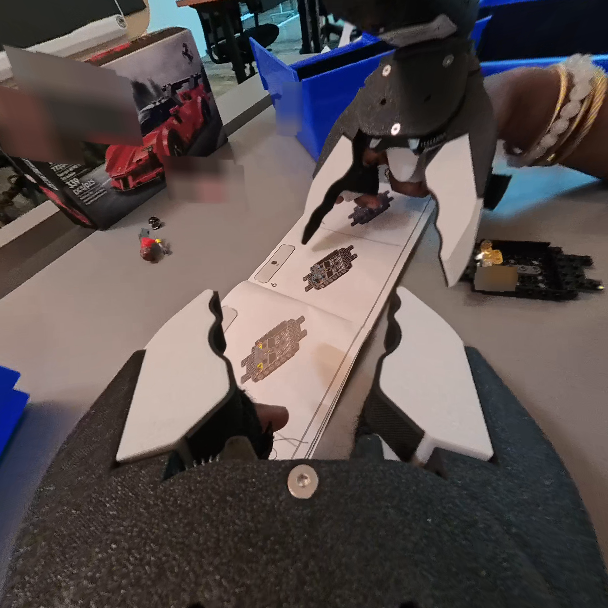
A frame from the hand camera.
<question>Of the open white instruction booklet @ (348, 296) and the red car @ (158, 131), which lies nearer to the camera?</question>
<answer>That's the open white instruction booklet.</answer>
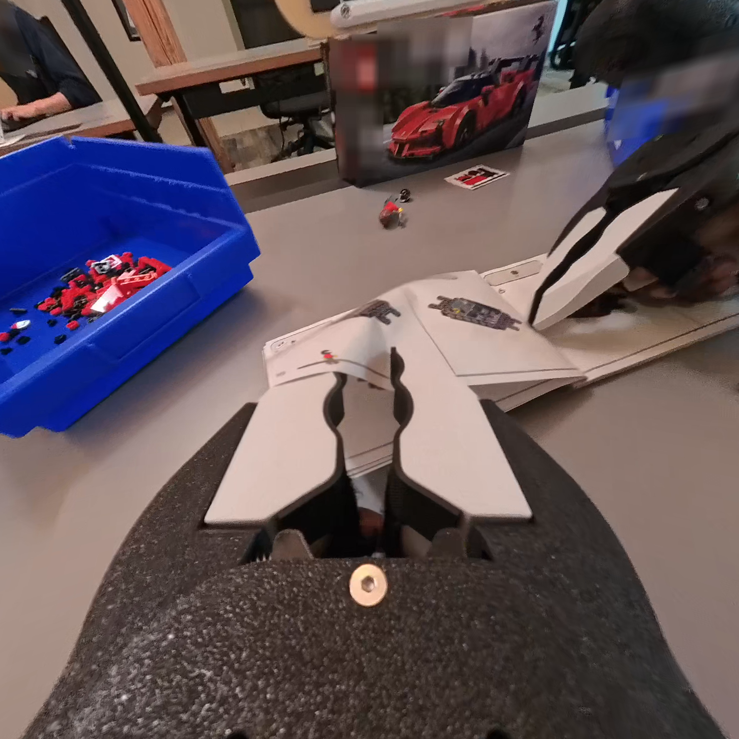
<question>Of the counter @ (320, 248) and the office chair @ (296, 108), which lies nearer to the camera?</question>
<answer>That's the counter.</answer>
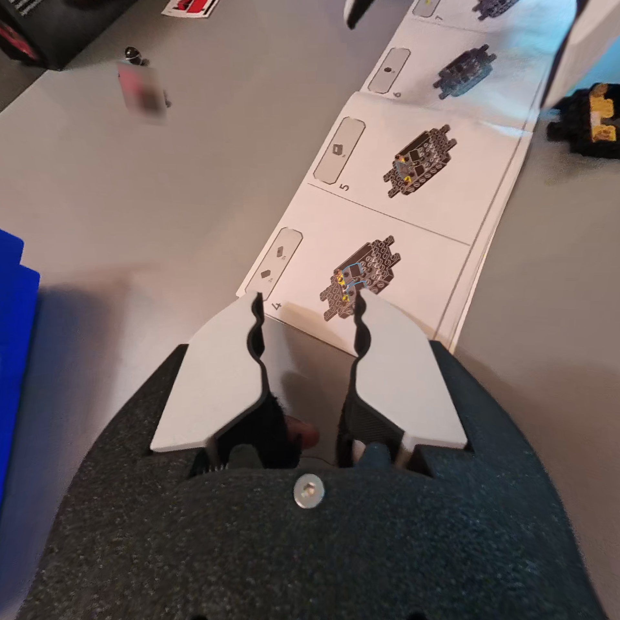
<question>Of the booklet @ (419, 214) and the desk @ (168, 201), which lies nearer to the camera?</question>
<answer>That's the booklet.</answer>
